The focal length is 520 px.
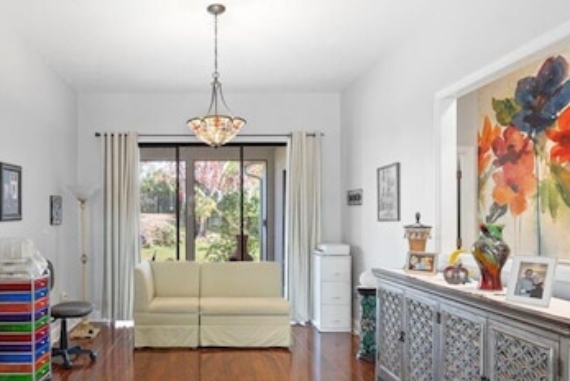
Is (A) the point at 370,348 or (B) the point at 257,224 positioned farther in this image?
(B) the point at 257,224

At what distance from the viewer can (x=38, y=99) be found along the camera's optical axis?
512 cm

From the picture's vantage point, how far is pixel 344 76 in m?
6.55

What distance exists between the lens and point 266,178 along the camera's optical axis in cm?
734

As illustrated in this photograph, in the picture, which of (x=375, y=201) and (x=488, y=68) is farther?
(x=375, y=201)

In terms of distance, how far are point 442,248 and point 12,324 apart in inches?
133

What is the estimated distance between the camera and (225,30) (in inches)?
189

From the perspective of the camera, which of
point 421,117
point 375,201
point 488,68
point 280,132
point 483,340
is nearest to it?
point 483,340

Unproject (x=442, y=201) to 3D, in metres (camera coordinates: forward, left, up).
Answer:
(4.36, -1.21, -0.10)

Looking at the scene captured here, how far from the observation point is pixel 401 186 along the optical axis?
519 centimetres

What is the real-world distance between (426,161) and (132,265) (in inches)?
153

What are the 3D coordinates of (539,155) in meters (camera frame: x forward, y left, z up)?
(3.79, -1.65, 0.22)

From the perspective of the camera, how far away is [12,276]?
12.0 ft

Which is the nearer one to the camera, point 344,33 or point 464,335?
point 464,335

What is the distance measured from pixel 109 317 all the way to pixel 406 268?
415 cm

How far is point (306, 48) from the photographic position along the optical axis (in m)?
5.42

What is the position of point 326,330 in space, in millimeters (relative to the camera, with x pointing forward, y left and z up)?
(6397, -480, -1721)

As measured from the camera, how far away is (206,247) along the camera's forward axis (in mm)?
7107

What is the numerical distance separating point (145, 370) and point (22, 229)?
69.5 inches

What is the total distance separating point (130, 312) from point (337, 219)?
10.0 ft

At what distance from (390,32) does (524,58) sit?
191cm

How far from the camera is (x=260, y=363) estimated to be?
16.1ft

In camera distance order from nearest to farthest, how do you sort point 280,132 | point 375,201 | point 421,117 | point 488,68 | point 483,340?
point 483,340
point 488,68
point 421,117
point 375,201
point 280,132
